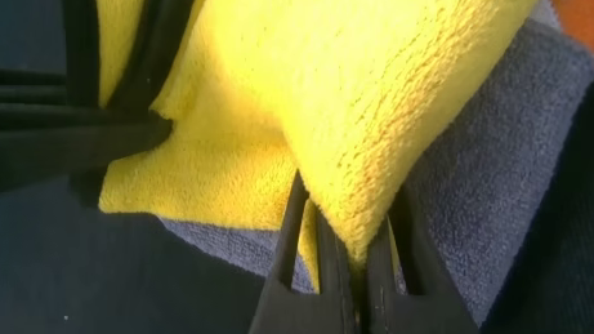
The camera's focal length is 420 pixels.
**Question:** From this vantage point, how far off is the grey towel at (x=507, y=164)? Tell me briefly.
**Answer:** Approximately 127 millimetres.

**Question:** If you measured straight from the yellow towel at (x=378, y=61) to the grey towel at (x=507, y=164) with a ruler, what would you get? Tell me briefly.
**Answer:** About 64 millimetres, straight-line.

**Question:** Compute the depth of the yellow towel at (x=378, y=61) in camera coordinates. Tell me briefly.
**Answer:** Around 91 millimetres.

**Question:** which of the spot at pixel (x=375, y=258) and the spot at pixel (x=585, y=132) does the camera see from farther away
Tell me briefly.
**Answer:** The spot at pixel (x=585, y=132), I'd say.

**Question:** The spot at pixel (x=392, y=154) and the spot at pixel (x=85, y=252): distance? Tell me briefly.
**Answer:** They're about 244 millimetres apart.

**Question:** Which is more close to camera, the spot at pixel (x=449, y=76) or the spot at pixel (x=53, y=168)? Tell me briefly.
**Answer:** Should be the spot at pixel (x=449, y=76).

